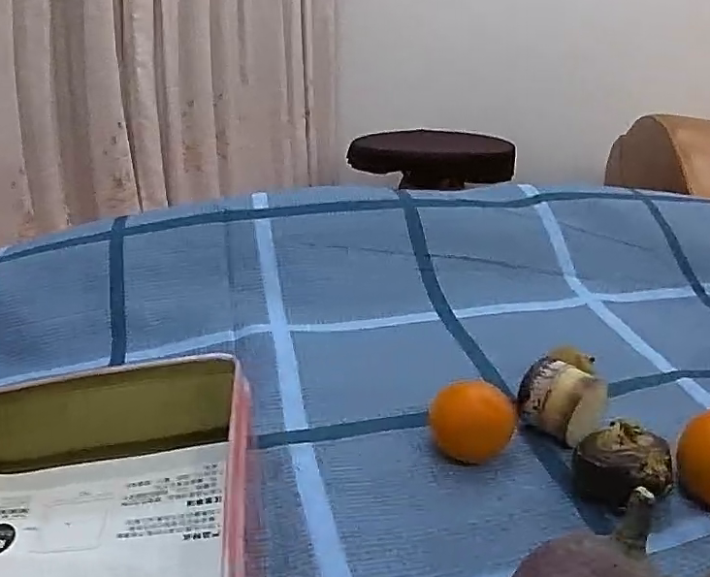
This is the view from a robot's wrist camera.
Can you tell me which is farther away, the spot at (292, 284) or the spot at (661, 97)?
the spot at (661, 97)
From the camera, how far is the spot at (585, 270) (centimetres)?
42.2 centimetres
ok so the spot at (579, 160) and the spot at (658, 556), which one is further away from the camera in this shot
the spot at (579, 160)
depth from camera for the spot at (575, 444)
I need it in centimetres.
24.8 centimetres
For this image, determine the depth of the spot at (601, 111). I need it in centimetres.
235.5 centimetres
